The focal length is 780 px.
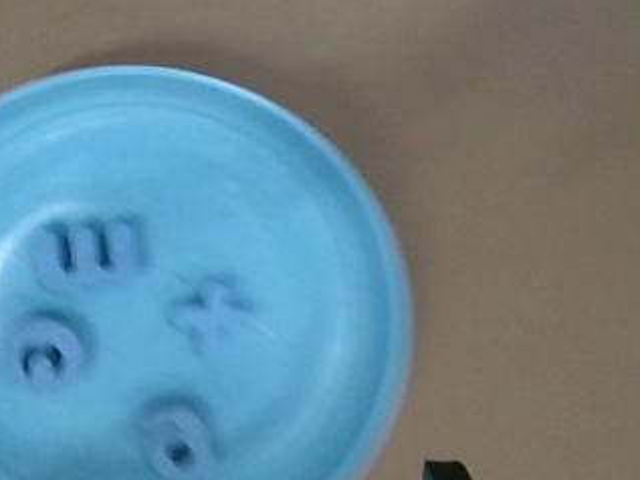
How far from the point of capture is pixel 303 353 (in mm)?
314

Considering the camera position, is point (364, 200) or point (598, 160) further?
point (598, 160)

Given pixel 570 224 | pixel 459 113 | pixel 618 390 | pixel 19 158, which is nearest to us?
pixel 19 158

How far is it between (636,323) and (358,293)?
0.408 ft

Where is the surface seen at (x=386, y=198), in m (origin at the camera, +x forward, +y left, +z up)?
(0.308, -0.025, 0.016)

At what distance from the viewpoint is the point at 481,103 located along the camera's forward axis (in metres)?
0.304

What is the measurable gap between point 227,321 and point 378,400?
0.215ft

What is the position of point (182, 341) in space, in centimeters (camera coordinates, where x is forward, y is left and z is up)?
(30.6, 5.4, -4.0)

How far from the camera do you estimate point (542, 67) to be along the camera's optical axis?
30.4 cm

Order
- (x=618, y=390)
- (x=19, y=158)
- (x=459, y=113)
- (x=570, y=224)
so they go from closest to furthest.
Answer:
(x=19, y=158)
(x=459, y=113)
(x=570, y=224)
(x=618, y=390)

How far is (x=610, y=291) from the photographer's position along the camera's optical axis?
0.336 m

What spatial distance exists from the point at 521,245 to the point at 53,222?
184mm

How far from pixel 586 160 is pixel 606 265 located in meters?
0.046

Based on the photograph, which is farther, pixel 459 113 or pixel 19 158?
pixel 459 113

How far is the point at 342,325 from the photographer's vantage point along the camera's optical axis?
1.017ft

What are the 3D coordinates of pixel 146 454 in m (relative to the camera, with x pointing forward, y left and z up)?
(0.317, 0.071, -0.087)

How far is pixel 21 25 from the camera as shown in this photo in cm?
26.7

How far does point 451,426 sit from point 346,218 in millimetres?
108

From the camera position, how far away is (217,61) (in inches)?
11.12

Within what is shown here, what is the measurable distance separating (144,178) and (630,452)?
242mm

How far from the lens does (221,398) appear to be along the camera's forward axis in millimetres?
315

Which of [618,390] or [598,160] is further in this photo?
[618,390]

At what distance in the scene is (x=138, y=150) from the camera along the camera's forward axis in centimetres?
28.1
